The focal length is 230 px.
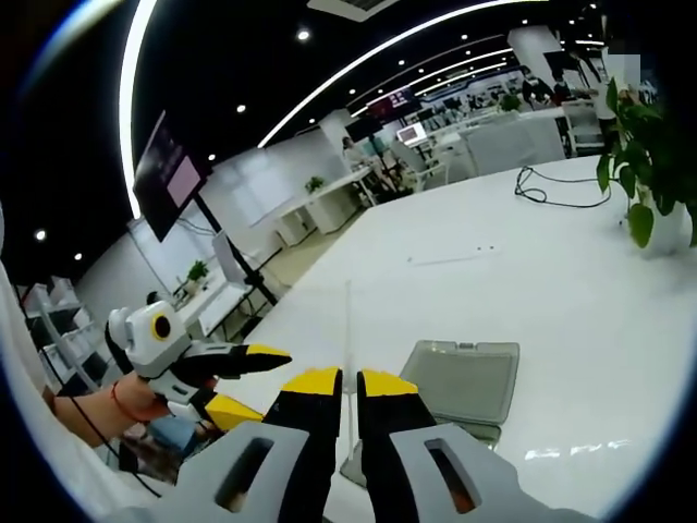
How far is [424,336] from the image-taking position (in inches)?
14.94

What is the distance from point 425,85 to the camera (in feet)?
15.716

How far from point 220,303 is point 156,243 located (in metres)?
4.381

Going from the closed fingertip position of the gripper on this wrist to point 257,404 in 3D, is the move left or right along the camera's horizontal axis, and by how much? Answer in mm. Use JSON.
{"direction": "left", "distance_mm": 212}

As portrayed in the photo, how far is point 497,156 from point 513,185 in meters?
0.280

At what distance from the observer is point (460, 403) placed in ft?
0.727

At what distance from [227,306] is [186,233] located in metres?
4.404

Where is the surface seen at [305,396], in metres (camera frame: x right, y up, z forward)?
(-0.016, -0.048, 0.075)

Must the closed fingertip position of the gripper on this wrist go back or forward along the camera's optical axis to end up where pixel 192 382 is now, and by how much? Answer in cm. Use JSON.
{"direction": "forward", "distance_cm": 2.8}

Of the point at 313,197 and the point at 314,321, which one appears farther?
the point at 313,197

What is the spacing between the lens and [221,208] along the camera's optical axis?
4.409 meters

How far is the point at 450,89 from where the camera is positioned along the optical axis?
15.025 feet

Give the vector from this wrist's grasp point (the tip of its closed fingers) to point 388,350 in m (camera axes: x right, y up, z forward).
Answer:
(0.067, -0.091, 0.272)

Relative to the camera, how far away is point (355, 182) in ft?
13.987

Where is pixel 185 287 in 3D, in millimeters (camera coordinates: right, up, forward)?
(-2278, -288, 2616)

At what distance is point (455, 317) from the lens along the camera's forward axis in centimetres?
37.2

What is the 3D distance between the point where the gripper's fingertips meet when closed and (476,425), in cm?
18.3

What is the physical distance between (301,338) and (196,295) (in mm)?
2593

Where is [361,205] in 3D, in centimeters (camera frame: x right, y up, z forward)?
(23.7, 124.1, 457.0)

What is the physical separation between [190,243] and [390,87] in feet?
20.243

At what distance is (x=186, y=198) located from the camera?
0.652 metres

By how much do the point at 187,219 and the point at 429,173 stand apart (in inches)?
182.32

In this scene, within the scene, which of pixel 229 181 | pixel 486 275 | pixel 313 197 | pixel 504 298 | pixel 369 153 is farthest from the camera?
pixel 229 181

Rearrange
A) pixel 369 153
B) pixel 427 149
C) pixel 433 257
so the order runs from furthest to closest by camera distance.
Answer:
pixel 369 153, pixel 427 149, pixel 433 257

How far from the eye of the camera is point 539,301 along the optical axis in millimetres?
282

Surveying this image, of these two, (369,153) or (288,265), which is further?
(288,265)

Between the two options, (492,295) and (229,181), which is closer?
(492,295)
